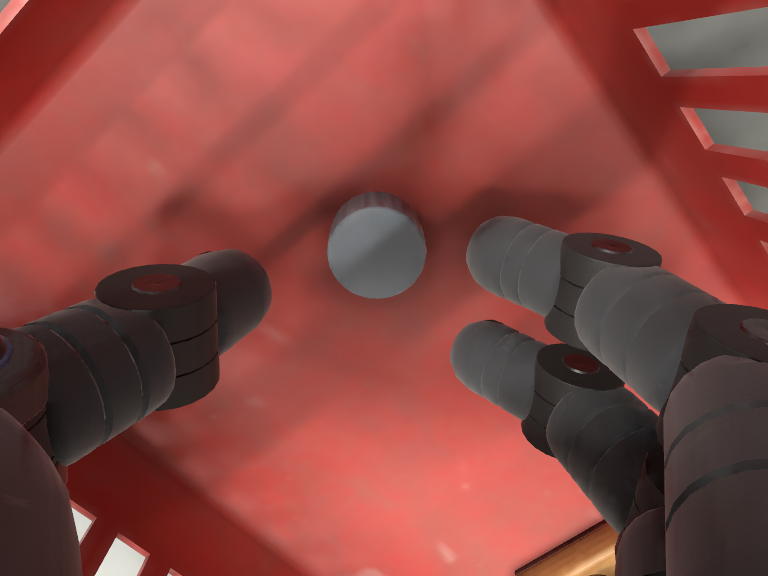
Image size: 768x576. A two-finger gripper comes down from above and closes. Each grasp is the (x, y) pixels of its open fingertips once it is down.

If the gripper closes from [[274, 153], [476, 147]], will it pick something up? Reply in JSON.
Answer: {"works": false, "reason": "misses"}

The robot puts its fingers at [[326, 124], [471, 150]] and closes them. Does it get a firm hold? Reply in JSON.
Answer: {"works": false, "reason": "misses"}

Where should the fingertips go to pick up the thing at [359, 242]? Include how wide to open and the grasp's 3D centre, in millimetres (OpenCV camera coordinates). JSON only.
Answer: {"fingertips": [[297, 241], [455, 236]], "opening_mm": 53, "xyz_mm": [-3, -17, 192]}

